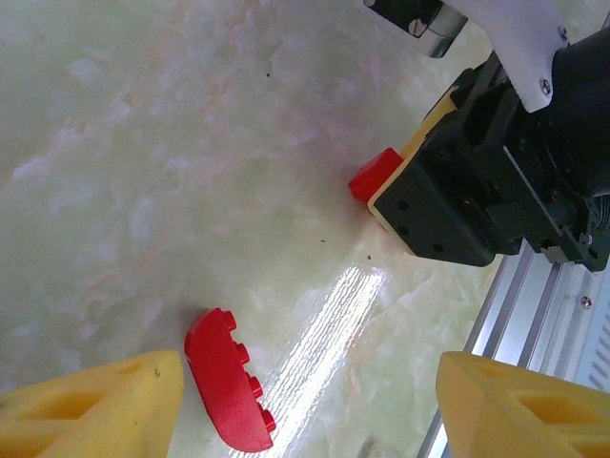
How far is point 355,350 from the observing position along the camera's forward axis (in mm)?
216

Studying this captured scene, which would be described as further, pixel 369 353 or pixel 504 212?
pixel 369 353

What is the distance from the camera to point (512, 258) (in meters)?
0.277

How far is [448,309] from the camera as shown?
24.6cm

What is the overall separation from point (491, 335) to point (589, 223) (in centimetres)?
13.6

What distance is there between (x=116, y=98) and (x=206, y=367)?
0.476 feet

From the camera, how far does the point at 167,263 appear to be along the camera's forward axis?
0.617ft

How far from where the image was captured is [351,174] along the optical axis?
0.789ft

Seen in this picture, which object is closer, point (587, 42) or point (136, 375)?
point (136, 375)

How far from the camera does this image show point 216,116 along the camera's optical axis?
215 mm

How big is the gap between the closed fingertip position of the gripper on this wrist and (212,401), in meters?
0.082

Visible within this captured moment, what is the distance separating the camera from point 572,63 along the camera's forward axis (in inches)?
4.90

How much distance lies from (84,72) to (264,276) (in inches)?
5.59

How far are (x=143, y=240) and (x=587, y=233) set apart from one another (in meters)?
0.192

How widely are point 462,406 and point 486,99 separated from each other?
0.366 ft

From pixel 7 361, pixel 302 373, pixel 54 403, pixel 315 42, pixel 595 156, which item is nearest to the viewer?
pixel 54 403

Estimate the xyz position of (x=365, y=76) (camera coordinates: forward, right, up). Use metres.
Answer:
(0.263, 0.043, 0.107)

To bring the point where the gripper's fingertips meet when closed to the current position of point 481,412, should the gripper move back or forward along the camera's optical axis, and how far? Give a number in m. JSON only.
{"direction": "back", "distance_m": 0.024}

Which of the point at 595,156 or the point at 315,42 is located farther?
the point at 315,42

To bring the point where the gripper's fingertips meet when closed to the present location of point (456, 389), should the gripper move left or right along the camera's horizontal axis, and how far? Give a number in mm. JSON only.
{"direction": "right", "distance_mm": 32}

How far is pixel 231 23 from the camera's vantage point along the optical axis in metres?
0.232

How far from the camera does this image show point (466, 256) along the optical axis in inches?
6.55

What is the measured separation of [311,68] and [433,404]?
226 mm

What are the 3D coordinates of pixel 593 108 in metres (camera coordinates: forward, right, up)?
(0.118, 0.092, 0.038)

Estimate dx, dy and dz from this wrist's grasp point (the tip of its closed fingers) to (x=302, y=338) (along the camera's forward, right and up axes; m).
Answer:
(0.110, -0.002, -0.030)

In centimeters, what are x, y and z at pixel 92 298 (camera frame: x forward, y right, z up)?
(17.3, -9.9, -3.2)

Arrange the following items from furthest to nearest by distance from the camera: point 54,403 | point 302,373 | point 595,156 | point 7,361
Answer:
point 302,373
point 7,361
point 595,156
point 54,403
